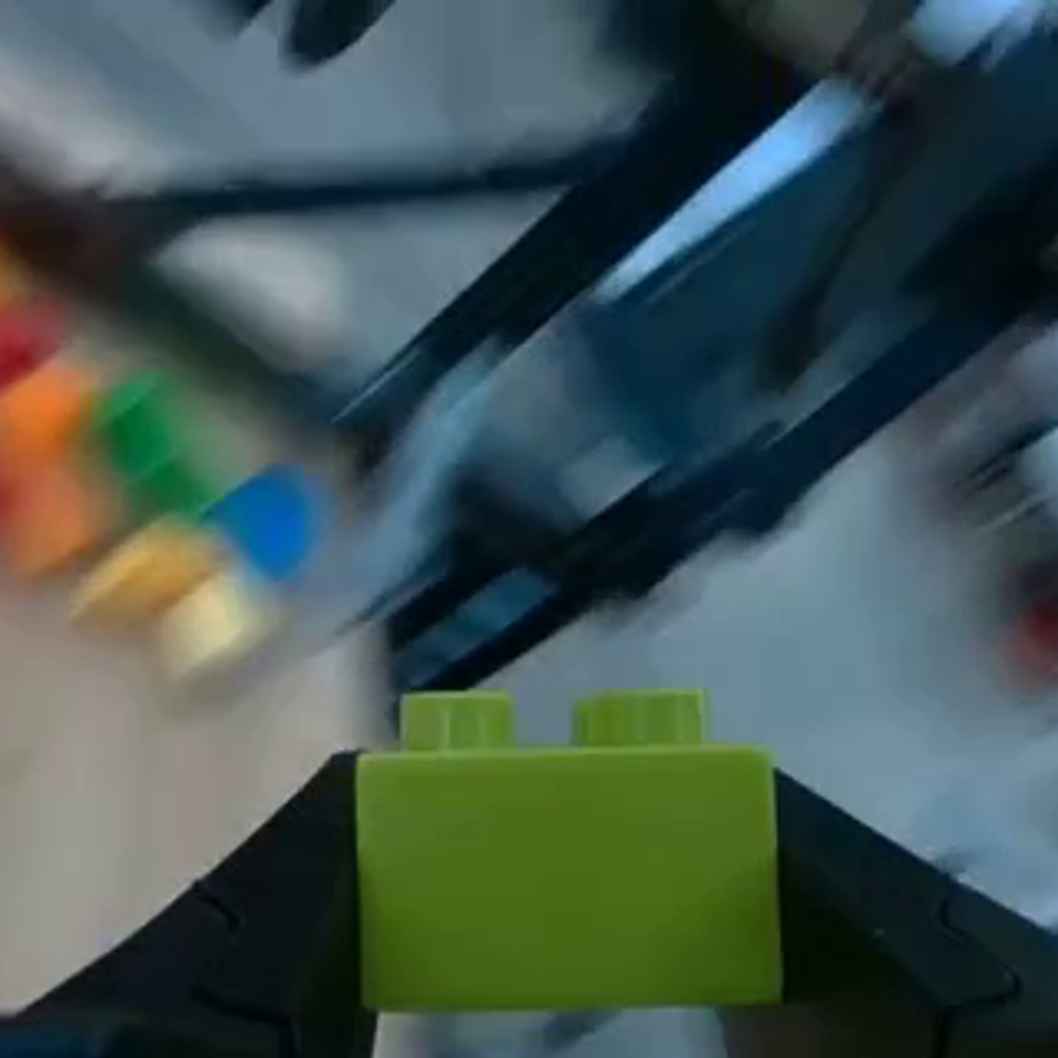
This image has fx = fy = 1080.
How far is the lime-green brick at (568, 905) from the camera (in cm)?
7.8
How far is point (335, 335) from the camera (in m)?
0.687
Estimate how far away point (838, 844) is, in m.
0.082
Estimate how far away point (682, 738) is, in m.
0.088
